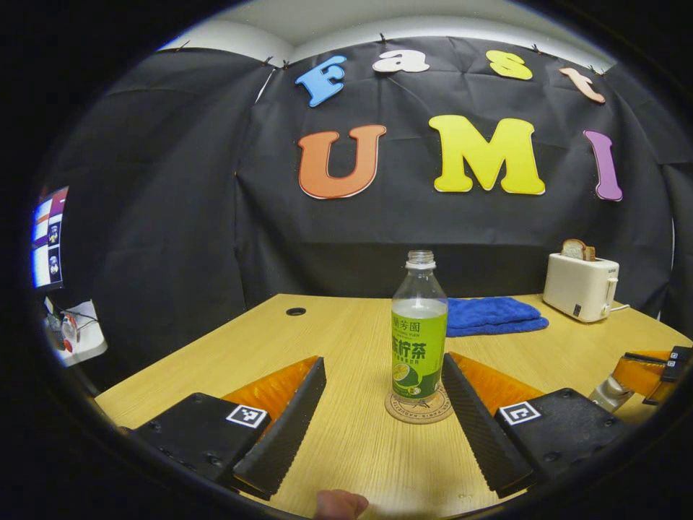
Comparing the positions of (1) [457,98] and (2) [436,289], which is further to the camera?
(1) [457,98]

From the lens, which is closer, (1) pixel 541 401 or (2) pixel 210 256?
(1) pixel 541 401

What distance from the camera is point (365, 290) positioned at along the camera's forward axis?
2.092 ft

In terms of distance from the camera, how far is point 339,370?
29.3 centimetres

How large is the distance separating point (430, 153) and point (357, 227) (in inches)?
12.06

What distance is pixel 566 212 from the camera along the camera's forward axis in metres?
0.416

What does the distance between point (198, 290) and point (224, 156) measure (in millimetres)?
522

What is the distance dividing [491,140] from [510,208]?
8.98 inches

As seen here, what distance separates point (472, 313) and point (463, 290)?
0.484 feet

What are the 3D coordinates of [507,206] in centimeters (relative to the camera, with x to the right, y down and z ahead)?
(41.1, -16.5, 47.5)

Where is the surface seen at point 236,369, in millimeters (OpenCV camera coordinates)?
(-176, 184, 287)

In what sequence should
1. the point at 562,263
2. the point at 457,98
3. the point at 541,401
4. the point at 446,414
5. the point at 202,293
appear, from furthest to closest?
the point at 202,293 > the point at 457,98 > the point at 562,263 > the point at 446,414 > the point at 541,401

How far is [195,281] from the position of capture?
62.5cm

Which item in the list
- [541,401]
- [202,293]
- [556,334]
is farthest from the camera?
[202,293]

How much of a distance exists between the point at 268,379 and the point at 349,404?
16.5 cm

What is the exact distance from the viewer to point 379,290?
0.625 metres

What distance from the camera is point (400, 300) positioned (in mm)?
212

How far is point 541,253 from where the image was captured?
0.462m

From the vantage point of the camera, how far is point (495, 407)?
67 mm

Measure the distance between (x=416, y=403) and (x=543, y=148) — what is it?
0.767 meters

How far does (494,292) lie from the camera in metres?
0.521

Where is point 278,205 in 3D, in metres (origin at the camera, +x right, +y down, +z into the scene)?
(-0.219, -0.194, 0.690)

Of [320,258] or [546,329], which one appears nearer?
[546,329]
